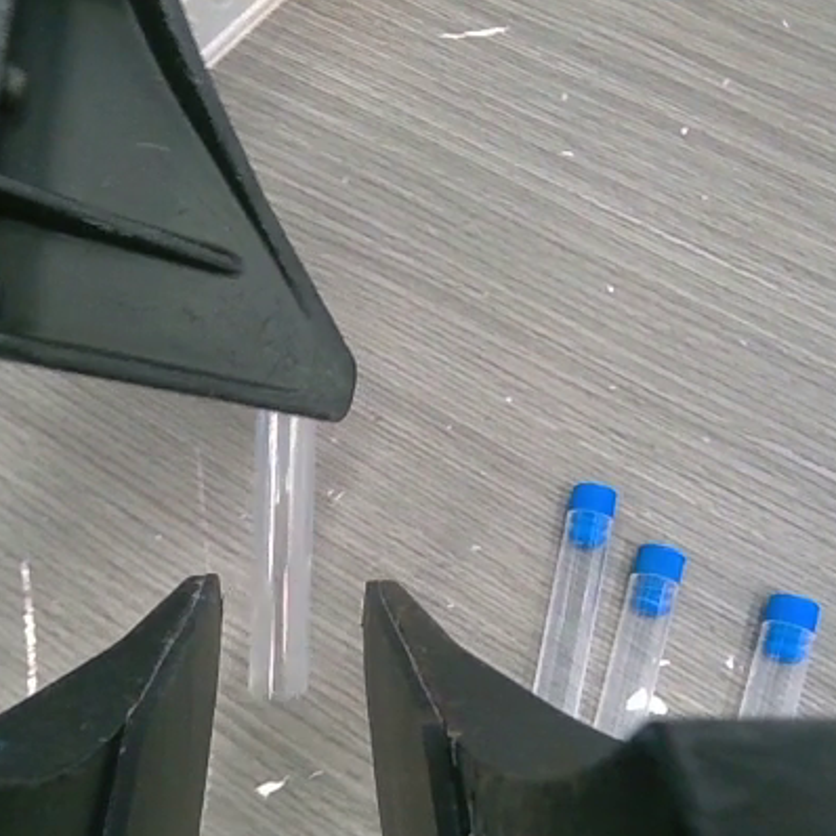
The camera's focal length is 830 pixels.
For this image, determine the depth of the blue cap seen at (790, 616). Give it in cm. 22.4 cm
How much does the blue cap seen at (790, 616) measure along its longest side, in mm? 18 mm
